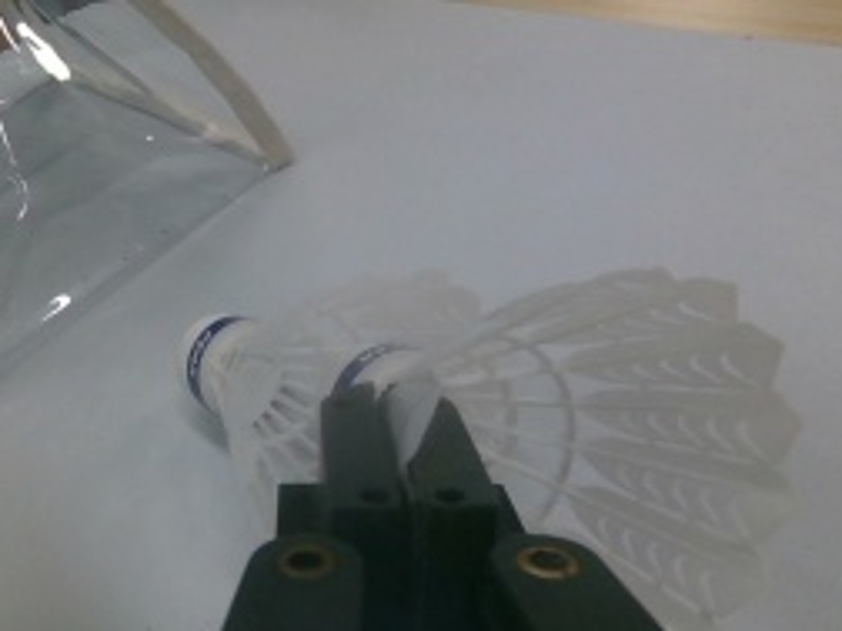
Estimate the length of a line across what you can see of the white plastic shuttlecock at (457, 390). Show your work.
True size ≈ 12.4 cm
Edges: (229, 317), (789, 497)
Size in the image = sqrt((789 - 229)^2 + (497 - 317)^2) = 588 px
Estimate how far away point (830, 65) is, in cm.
23.0
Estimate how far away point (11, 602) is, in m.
0.17
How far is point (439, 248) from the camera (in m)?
0.22
